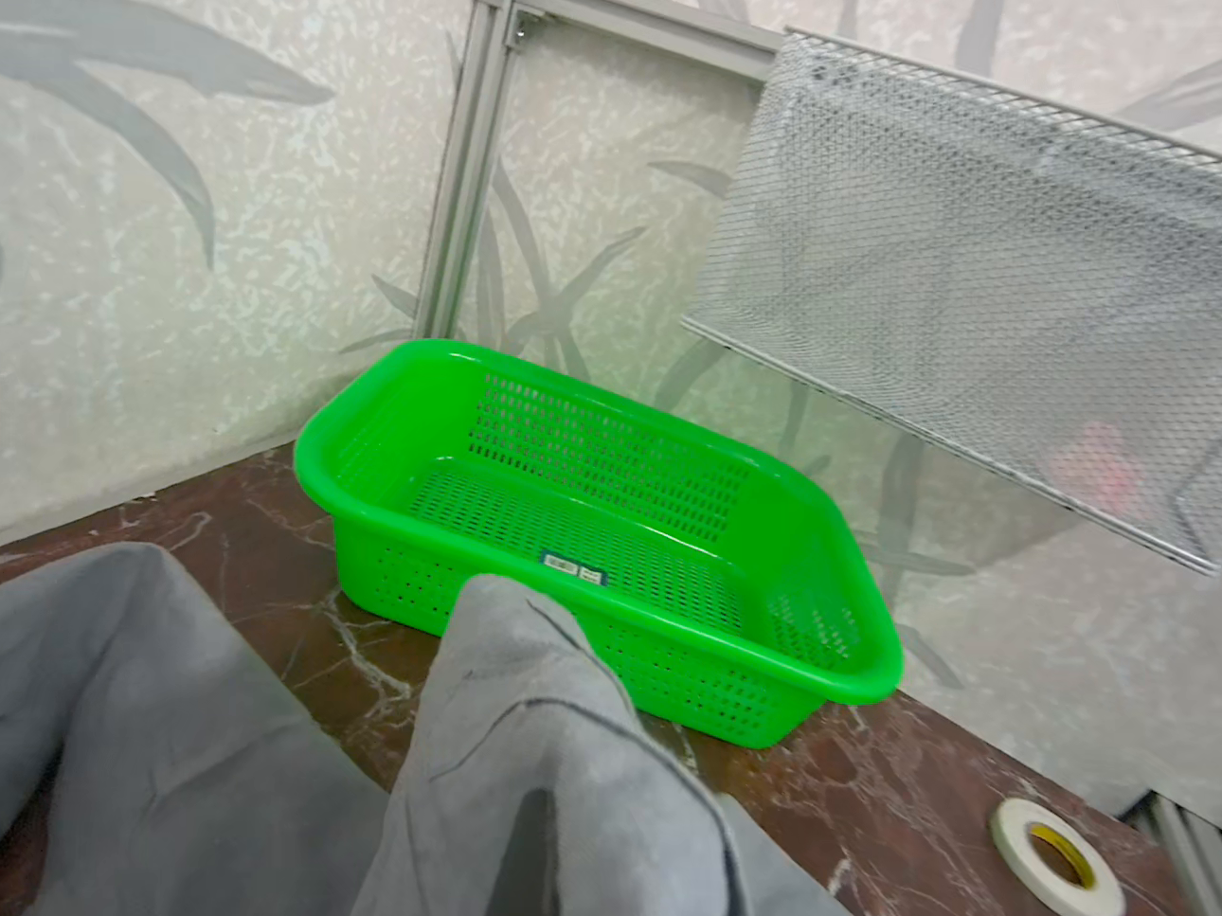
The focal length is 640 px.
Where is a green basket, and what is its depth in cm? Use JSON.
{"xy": [477, 463], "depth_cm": 57.1}
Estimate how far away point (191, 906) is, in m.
0.222
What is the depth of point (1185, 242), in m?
0.376
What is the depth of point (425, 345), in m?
0.526
